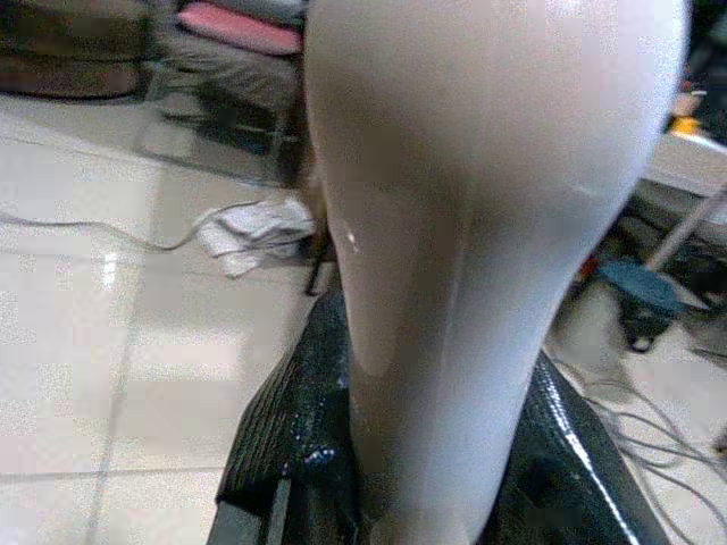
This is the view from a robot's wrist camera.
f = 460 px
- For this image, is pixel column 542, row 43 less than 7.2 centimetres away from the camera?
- yes
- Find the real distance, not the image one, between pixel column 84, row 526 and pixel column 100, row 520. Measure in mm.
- 21 millimetres
